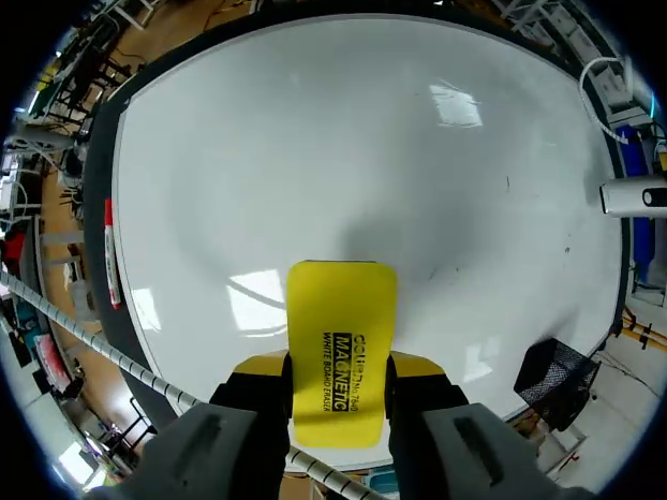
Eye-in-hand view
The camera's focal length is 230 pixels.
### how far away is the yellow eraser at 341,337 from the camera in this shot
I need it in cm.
~9.2 centimetres

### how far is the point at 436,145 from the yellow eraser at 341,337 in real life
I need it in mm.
~176 millimetres

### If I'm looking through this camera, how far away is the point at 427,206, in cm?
~17.5 centimetres

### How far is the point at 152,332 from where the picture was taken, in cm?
~19.0 centimetres

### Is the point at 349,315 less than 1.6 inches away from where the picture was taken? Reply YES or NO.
NO

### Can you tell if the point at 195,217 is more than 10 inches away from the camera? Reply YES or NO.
NO

